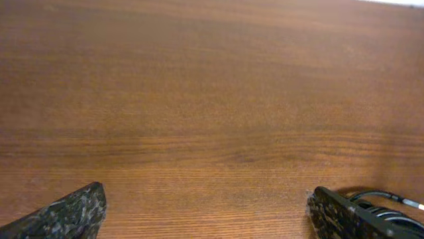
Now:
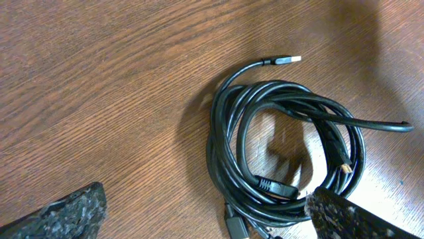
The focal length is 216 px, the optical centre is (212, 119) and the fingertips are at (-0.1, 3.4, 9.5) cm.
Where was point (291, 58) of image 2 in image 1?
[419, 204]
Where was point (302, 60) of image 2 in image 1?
out of view
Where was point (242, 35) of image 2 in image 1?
[374, 169]
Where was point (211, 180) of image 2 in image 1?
out of view
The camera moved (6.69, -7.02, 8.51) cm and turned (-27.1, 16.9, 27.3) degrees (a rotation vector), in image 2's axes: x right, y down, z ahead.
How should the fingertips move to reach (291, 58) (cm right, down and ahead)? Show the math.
In image 1: (419, 204)
Lens distortion: small
Corrected for the turn = (419, 204) rotated by (27.1, -16.9, -27.3) degrees = (317, 23)
Parallax in y = 23 - 58 = -35 px
Pixels from centre = 23 - 119 = -96 px
Depth = (focal length * move down - pixels from centre * move ahead) / parallax = (216 * (-7.02) - (-96) * 8.51) / (-35) = (-1516.32 - (-816.96)) / (-35) = -699.36 / (-35) = 20.0 cm
Right of the camera = (x - centre x) * depth / focal length = (291 - 212) * 20.0 / 216 = 7.3 cm
Down from the camera = (y - centre y) * depth / focal length = (58 - 119) * 20.0 / 216 = -5.6 cm
Offset = (right, down, depth) - fingertips = (7.3, -5.6, 20.0) - (-0.1, 3.4, 9.5) = (7.4, -9.0, 10.5) cm
Between the fingers? no
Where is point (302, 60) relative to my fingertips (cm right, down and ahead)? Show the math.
In image 1: out of view, so can't triangulate
Estimated depth ≈ 22.3 cm
Right of the camera ≈ 9.4 cm
Down from the camera ≈ -6.2 cm
Offset = (right, down, depth) - fingertips = (9.4, -6.2, 22.3) - (-0.1, 3.4, 9.5) = (9.5, -9.6, 12.8) cm
Between the fingers? no
